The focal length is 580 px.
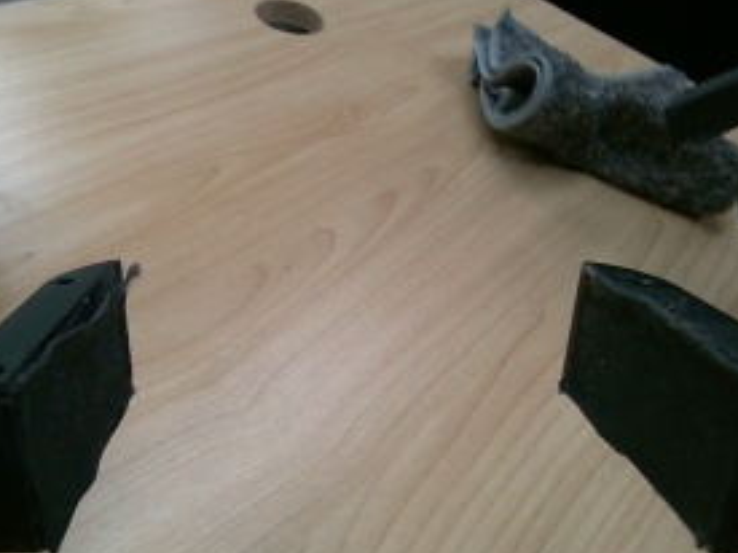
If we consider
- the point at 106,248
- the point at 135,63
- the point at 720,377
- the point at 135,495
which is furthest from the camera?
the point at 135,63

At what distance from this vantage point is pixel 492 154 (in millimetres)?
358

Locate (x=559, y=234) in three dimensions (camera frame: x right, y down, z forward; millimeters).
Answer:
(99, -22, 324)

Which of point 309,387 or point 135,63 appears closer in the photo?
point 309,387

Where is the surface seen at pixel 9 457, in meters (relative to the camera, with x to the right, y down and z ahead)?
(-0.040, 0.020, 0.060)

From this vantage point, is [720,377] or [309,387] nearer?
[720,377]

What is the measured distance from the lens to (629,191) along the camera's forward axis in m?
0.372

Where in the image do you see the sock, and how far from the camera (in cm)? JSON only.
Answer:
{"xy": [610, 124], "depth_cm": 34.5}

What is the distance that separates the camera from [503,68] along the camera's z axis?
1.137ft

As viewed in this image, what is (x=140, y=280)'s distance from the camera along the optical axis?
0.226 m

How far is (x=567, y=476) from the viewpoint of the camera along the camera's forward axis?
0.745 ft

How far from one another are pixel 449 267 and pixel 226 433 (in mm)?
136

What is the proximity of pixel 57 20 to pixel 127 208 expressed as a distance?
16.5 centimetres

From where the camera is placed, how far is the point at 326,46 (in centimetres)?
39.0

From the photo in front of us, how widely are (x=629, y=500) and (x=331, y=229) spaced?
0.163m

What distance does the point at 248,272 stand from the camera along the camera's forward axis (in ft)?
0.804

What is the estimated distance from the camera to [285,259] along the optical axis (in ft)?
0.839

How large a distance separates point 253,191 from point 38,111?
0.382 feet
